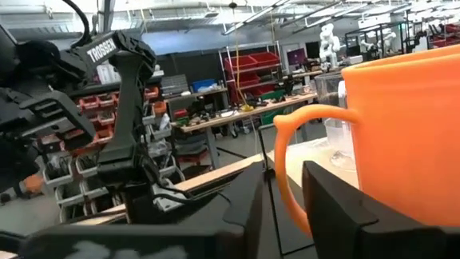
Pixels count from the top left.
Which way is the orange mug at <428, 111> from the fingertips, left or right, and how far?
0.043 m to the right

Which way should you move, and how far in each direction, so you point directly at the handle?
0.002 m to the right, 0.020 m up

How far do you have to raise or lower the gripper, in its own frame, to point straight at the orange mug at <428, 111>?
0.032 m up

